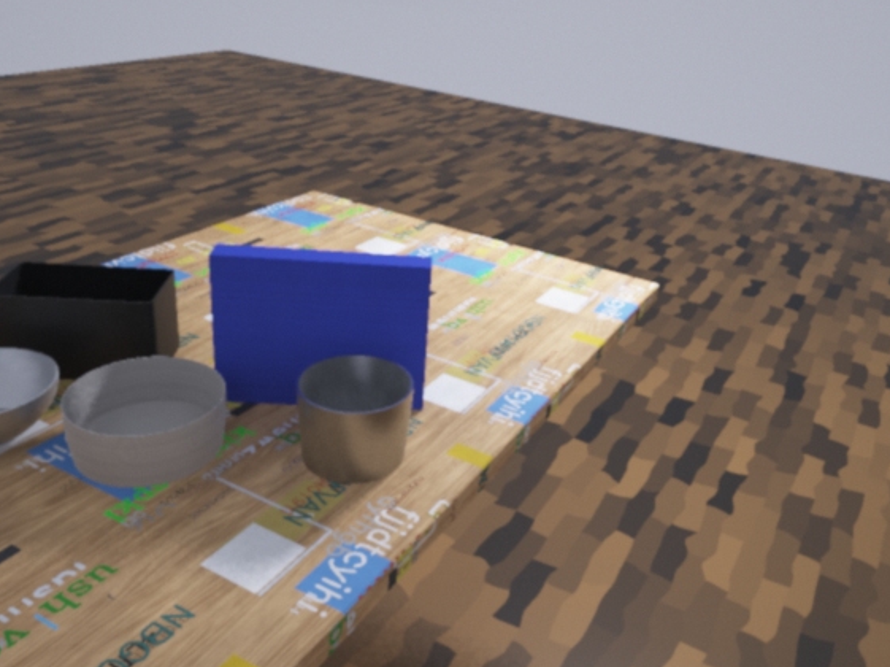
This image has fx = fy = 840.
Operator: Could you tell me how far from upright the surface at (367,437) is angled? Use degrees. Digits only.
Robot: 3
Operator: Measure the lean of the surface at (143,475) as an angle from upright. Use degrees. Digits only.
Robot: 7
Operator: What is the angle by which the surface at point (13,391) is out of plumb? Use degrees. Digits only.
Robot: 43
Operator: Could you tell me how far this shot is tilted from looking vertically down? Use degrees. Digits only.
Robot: 63
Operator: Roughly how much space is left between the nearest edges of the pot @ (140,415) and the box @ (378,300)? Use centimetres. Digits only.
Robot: 2.1
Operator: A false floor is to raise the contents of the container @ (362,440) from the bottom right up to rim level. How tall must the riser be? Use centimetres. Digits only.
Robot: 7.4
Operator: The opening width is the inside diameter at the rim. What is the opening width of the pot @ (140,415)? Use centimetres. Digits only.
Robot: 14.1
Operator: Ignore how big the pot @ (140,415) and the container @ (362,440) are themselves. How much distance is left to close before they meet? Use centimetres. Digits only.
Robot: 6.9
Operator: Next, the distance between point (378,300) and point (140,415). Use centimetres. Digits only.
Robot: 26.4
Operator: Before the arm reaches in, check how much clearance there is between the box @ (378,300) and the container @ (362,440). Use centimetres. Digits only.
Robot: 2.7
